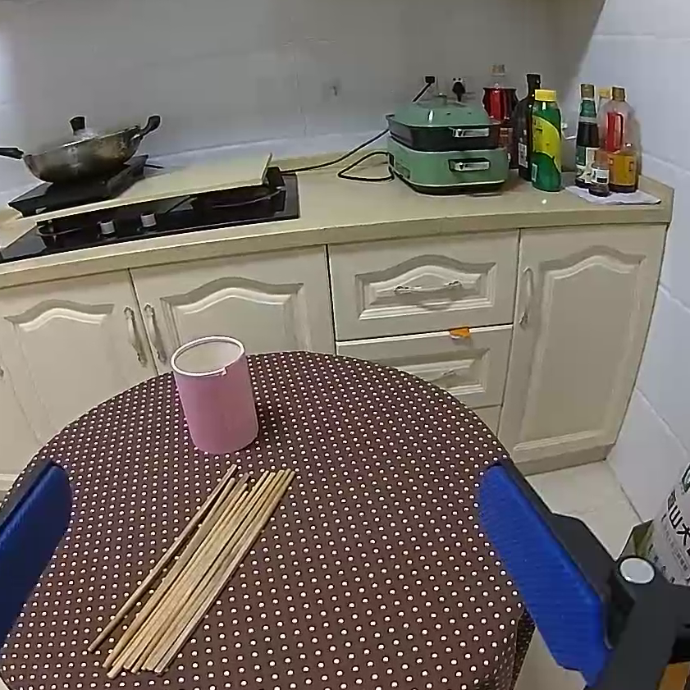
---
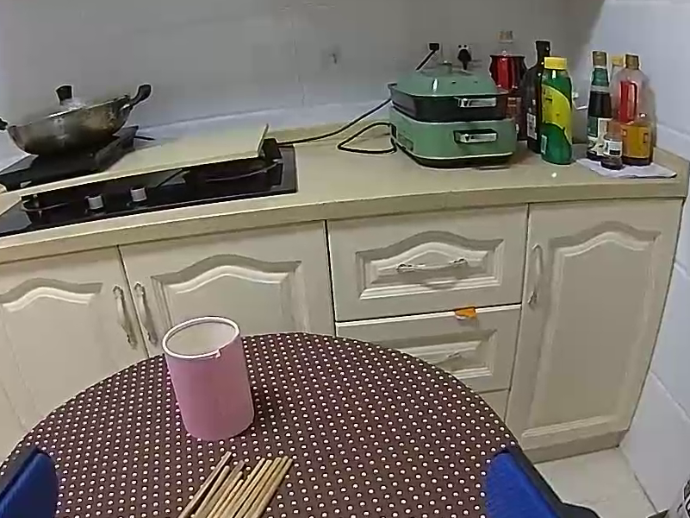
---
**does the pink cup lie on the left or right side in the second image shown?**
left

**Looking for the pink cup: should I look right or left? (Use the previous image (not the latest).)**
left

